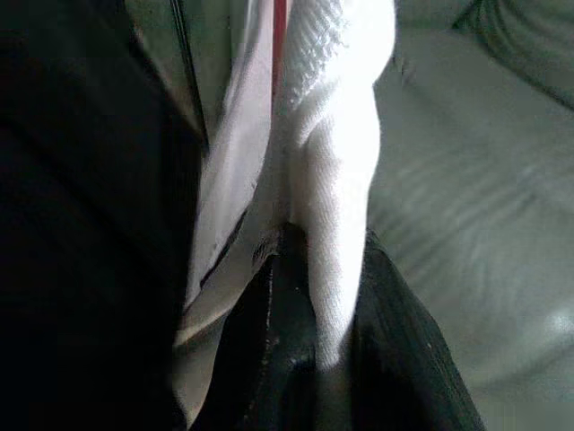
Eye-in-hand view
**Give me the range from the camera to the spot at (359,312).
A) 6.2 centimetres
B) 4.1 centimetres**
A

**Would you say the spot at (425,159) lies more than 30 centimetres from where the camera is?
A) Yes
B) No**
A

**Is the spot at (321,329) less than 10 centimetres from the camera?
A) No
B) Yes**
B

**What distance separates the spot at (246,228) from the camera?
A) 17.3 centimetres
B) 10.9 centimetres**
B

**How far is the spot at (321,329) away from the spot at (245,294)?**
1.6 centimetres.

